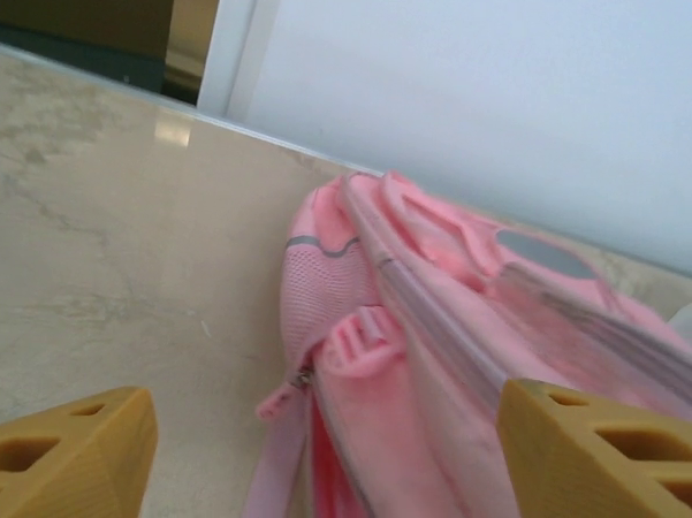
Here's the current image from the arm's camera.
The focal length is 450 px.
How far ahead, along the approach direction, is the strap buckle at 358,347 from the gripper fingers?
around 13.0 cm
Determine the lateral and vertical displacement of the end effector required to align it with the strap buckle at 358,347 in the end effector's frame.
right by 2.0 cm, down by 9.3 cm
